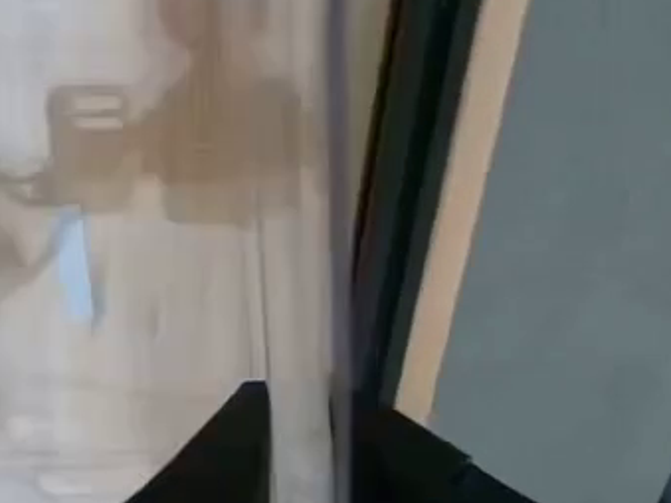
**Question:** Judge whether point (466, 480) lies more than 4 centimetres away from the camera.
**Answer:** Yep.

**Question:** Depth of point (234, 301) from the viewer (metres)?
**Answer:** Approximately 0.226 metres.

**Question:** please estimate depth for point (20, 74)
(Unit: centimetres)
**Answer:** Approximately 19.1 centimetres.

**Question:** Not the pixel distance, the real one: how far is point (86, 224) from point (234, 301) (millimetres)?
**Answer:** Approximately 58 millimetres.

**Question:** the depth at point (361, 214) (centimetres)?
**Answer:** Approximately 22.5 centimetres.

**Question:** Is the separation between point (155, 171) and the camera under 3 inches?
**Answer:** Nope.

